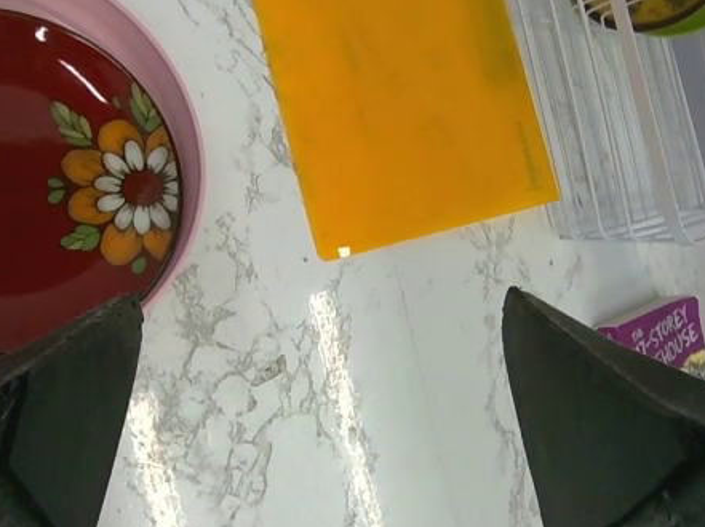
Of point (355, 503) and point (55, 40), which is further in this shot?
point (355, 503)

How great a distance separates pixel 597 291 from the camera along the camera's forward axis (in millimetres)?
576

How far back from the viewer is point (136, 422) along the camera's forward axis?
314 mm

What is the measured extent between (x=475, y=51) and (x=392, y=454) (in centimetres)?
31.2

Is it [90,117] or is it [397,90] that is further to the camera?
[397,90]

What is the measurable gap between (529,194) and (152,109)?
1.026 ft

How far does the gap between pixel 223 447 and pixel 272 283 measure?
9.6 centimetres

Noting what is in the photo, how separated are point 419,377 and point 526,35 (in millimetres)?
307

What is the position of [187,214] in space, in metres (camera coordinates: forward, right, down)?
(0.317, -0.084, -0.025)

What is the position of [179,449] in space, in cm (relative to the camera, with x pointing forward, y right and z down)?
(32.6, -9.0, 9.6)

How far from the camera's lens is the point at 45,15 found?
0.300 metres

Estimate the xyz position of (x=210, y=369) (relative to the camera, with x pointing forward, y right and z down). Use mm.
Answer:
(341, -78, 58)

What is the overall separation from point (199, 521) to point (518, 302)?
25.4 centimetres

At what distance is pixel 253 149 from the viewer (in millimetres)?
375

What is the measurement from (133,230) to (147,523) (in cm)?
14.5

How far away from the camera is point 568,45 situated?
607 millimetres

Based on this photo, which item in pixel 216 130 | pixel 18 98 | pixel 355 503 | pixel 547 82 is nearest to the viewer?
pixel 18 98

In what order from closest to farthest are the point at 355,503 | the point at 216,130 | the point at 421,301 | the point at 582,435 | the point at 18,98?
the point at 582,435
the point at 18,98
the point at 216,130
the point at 355,503
the point at 421,301

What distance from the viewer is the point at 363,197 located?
421 mm

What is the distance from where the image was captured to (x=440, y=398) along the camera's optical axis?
0.442m

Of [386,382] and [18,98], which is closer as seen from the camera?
[18,98]

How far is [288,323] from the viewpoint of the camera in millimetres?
375

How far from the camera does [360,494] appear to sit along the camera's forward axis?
0.390 meters
